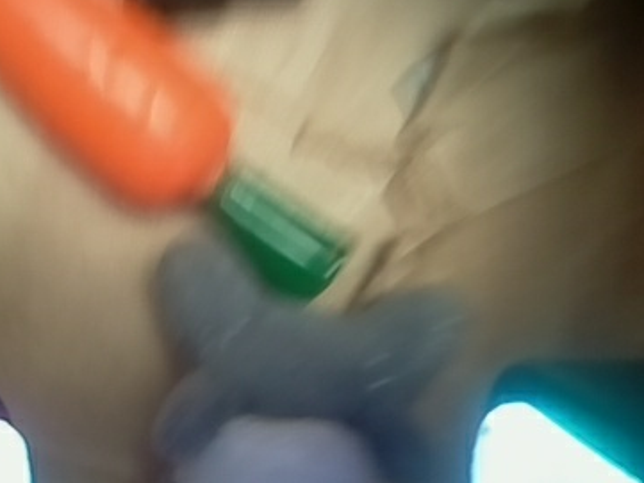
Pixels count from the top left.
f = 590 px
Q1. Need to know the nearer one: point column 432, row 229 or point column 154, row 130.
A1. point column 154, row 130

Q2. How far does the camera sit from point column 111, row 278? Roughly is fine.
A2. around 13 centimetres

Q3. Taking 8 centimetres as the threshold, is point column 145, row 380 beyond it from the camera? Reply YES or NO.
A3. YES

